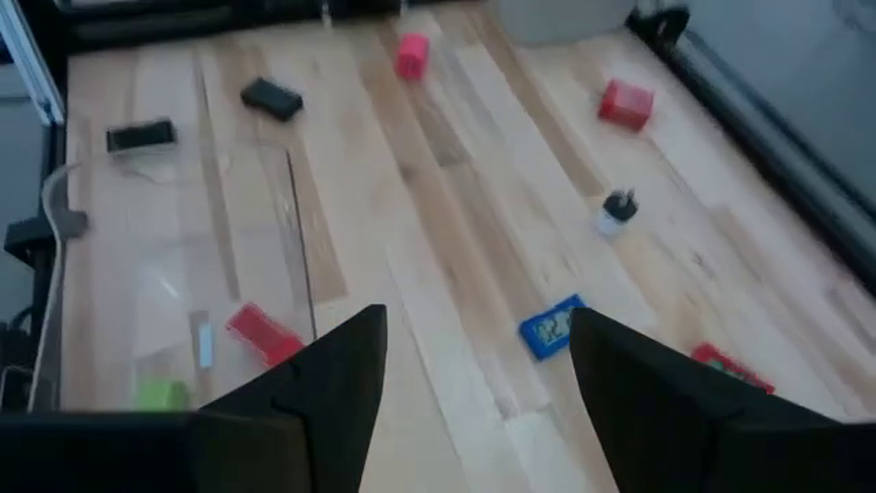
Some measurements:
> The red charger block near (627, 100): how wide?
59 mm
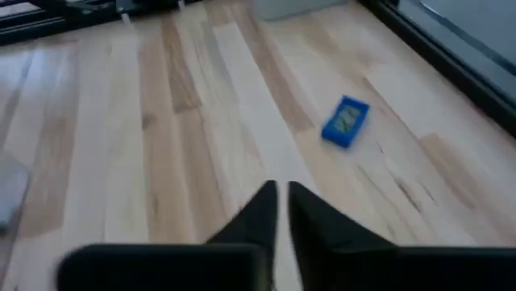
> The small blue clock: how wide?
32 mm
